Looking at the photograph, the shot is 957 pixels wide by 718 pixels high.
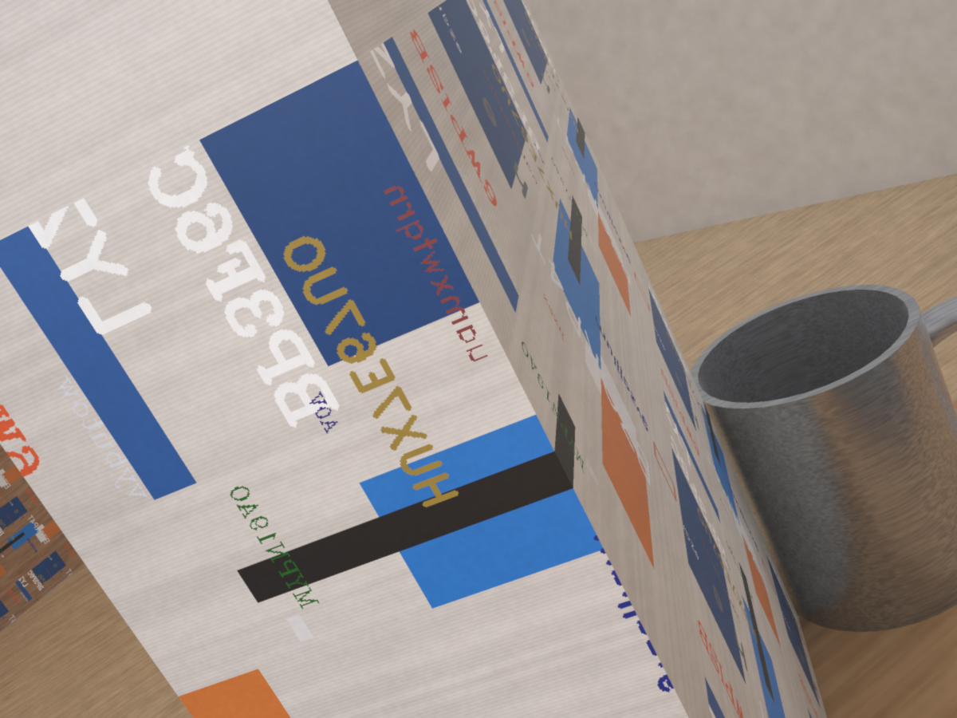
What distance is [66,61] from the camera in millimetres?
99

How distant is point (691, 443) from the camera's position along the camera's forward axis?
23.8 centimetres

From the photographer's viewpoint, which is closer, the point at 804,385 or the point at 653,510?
the point at 653,510

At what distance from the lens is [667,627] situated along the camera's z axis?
0.131 metres

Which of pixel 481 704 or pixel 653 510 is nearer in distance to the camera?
pixel 481 704

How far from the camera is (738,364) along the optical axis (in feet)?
1.150

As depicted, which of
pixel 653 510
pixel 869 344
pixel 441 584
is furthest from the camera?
pixel 869 344

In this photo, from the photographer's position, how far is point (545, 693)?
123 millimetres

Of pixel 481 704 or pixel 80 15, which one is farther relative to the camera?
pixel 481 704

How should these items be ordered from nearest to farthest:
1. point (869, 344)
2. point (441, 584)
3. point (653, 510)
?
point (441, 584) → point (653, 510) → point (869, 344)

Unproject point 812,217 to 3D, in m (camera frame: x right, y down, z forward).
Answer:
(0.974, -0.413, 3.092)

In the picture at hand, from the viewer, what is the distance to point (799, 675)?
26.7cm

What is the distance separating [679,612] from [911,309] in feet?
0.642

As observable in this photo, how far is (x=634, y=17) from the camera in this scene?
3194mm

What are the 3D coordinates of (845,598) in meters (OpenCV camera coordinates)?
(0.110, 0.072, 0.316)

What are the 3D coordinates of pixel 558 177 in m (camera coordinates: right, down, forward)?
(0.015, -0.034, 0.198)

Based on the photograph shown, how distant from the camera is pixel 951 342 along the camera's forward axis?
2.118 meters

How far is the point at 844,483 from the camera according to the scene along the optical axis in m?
0.298

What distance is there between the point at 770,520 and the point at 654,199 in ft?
10.762

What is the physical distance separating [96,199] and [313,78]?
2.5cm

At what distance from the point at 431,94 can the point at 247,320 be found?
3.4cm

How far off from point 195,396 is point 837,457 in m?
0.225
